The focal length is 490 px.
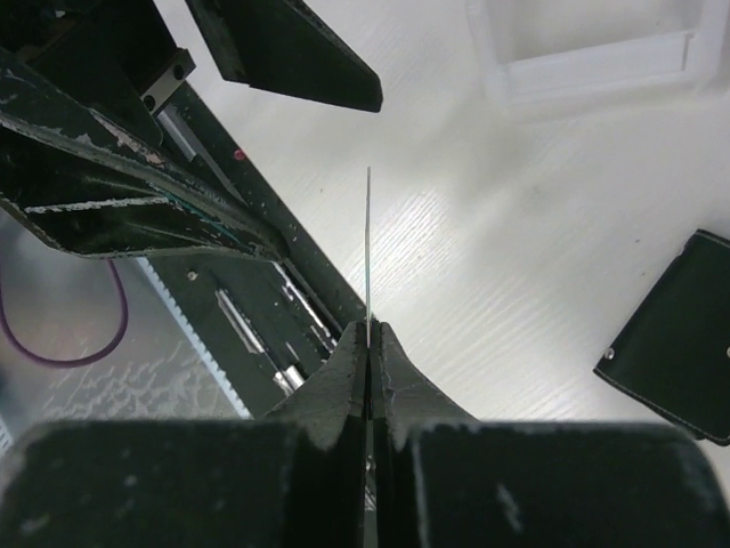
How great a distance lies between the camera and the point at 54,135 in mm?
122

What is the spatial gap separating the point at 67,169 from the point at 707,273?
30.8 centimetres

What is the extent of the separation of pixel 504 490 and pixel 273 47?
18.5 cm

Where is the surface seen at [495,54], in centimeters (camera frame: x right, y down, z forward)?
(7.4, -12.5, 27.8)

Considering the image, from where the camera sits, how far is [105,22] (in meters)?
0.178

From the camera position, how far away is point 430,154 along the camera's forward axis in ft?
1.172

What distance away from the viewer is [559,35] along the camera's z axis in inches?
12.27

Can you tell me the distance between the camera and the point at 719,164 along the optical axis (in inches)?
10.91

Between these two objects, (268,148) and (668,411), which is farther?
(268,148)

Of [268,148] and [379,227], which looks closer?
[379,227]

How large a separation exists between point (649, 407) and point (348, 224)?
0.241 meters

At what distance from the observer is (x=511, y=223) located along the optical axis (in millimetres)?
334

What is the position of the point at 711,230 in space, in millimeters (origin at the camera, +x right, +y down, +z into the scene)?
(201, -26, 281)

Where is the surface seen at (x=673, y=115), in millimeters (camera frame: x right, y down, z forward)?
(182, -93, 286)

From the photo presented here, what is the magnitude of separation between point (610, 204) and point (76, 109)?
28.9 cm

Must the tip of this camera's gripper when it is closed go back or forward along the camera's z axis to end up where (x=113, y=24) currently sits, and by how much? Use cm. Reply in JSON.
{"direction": "forward", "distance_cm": 3.1}

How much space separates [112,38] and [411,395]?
17.7cm

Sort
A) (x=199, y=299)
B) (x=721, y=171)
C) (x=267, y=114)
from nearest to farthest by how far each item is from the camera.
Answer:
(x=721, y=171), (x=267, y=114), (x=199, y=299)

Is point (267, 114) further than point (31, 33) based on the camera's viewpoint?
Yes

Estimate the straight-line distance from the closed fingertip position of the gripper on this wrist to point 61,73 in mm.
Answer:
127

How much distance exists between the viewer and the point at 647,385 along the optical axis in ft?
0.943

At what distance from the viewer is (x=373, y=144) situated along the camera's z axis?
378mm

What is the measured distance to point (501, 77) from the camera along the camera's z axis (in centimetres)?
28.6

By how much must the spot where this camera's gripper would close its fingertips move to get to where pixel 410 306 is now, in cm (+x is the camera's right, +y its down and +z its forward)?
(3.3, 0.7, 22.3)

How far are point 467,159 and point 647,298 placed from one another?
0.481ft

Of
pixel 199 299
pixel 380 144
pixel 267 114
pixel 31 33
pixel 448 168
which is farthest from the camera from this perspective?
pixel 199 299

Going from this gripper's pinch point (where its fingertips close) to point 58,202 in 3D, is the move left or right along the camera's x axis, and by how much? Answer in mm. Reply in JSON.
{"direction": "left", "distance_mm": 93}
